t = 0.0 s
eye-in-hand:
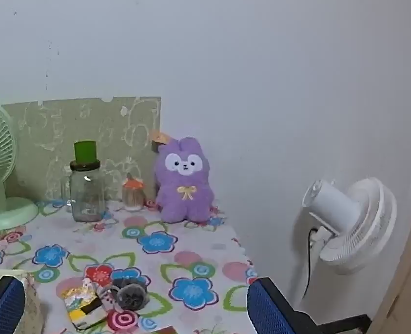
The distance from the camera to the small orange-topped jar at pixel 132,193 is 727 millimetres.
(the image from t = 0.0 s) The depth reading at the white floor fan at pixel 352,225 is 750 millimetres.
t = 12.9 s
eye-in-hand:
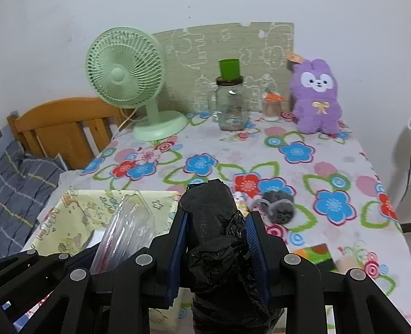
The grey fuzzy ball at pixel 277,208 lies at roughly 308 millimetres from the camera.
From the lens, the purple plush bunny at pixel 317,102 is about 491 millimetres away.
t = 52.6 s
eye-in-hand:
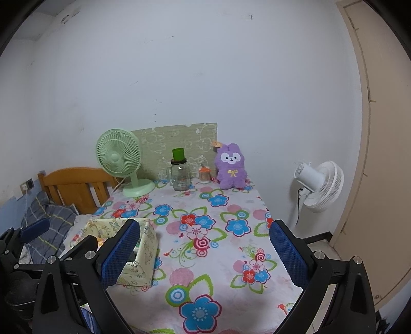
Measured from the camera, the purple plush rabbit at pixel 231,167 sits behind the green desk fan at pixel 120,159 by 125 millimetres.
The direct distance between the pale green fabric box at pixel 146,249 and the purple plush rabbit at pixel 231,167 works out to 505 millimetres.
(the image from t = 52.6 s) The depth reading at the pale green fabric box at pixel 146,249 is 303 millimetres.
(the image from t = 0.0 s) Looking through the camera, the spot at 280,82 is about 826 millimetres away.
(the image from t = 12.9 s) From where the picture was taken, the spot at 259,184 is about 404 millimetres away.
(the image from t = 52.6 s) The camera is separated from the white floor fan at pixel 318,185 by 643 millimetres.
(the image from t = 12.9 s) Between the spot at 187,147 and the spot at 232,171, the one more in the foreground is the spot at 232,171.
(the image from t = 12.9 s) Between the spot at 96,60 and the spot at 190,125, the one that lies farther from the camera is the spot at 190,125.
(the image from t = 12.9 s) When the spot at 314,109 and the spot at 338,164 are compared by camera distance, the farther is the spot at 314,109.
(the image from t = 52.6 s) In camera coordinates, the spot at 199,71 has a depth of 642 millimetres.
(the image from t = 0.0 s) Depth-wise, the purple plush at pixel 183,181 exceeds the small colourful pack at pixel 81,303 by 345 millimetres.
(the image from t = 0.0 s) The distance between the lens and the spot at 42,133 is 720 millimetres.
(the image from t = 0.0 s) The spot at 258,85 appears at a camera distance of 815 millimetres.
